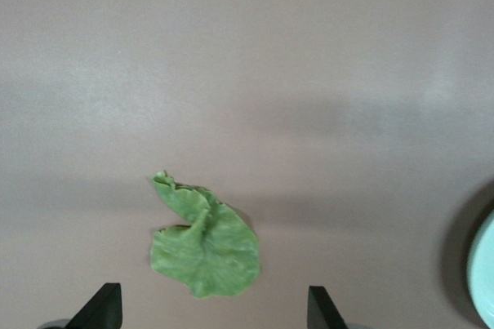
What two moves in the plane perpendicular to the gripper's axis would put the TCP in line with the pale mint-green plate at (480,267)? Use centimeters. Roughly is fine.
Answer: 26 centimetres right, 4 centimetres down.
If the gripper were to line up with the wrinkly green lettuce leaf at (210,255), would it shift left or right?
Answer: Left.
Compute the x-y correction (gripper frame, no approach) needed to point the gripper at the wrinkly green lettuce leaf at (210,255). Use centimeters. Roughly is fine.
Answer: 2 centimetres left, 3 centimetres down.
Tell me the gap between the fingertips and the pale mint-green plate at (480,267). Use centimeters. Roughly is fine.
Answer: 31 centimetres.
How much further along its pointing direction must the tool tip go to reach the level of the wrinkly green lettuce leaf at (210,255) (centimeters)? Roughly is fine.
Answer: 16 centimetres.
